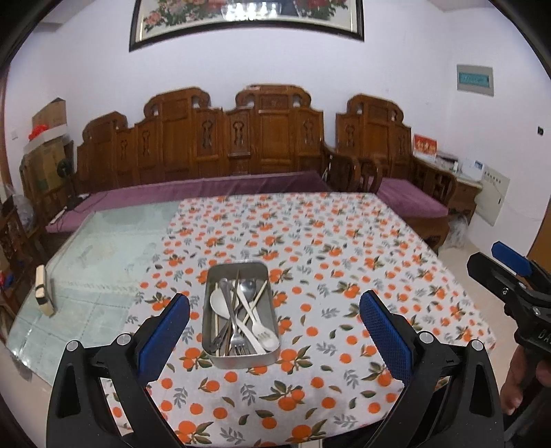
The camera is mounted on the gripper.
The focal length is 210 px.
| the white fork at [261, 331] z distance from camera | 34.5 centimetres |
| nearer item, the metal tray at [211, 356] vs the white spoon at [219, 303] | the metal tray |
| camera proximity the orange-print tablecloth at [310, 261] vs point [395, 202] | the orange-print tablecloth at [310, 261] |
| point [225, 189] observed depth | 119.7 centimetres |
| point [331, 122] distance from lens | 137.3 centimetres |
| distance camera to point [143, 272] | 47.1 centimetres |
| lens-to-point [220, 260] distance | 51.5 centimetres |
